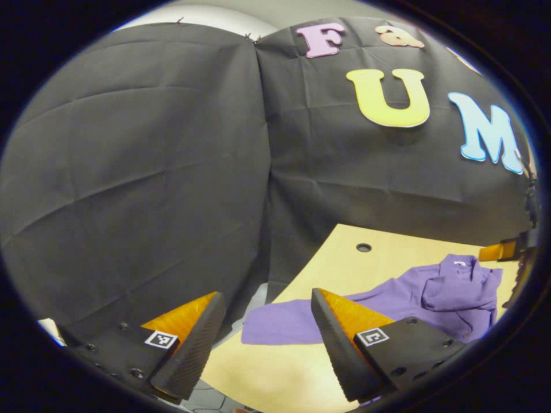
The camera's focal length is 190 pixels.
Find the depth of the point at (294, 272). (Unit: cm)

~111.1 centimetres

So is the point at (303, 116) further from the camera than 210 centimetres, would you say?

no

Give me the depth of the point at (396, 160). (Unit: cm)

~59.3 centimetres

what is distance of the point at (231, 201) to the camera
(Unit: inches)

~34.0 inches

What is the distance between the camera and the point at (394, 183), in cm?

~62.1 centimetres

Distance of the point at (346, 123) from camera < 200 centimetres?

yes

